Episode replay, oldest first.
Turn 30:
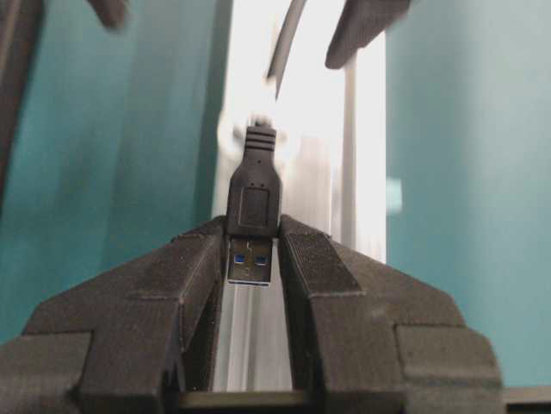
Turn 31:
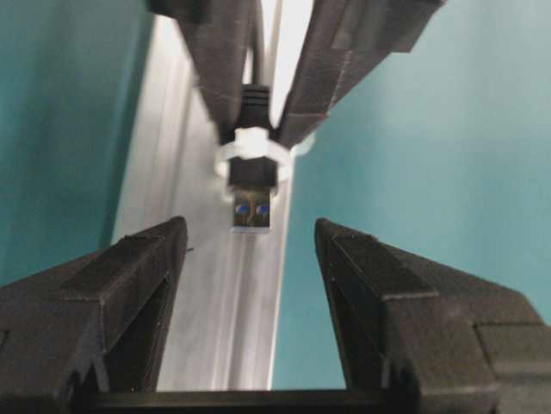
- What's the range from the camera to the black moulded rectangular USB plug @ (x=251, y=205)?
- 156 mm
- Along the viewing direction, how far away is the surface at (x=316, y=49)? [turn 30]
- 218 mm
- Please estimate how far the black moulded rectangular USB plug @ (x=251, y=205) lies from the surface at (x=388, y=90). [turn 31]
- 117 mm
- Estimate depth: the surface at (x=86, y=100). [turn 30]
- 226 mm
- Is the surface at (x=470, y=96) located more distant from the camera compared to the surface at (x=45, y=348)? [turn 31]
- yes
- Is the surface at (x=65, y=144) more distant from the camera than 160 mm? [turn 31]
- yes
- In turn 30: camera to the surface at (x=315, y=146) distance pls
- 205 mm
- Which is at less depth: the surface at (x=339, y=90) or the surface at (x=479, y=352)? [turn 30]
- the surface at (x=479, y=352)
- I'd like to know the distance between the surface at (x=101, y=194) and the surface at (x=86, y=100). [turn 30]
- 42 mm
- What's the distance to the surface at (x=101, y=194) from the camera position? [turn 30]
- 214 mm
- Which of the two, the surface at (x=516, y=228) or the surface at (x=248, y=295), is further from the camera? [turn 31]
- the surface at (x=516, y=228)
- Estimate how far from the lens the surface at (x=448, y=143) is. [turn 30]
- 221 mm
